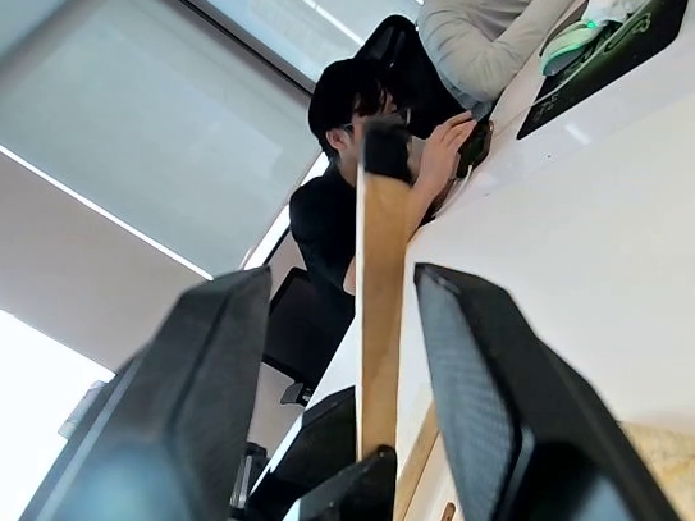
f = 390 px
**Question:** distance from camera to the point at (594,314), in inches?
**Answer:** approx. 12 inches

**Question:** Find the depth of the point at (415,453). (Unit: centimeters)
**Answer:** approx. 36 centimeters

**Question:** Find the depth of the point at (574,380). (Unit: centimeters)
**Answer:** approx. 6 centimeters

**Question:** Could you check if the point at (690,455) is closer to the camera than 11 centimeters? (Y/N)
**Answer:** N

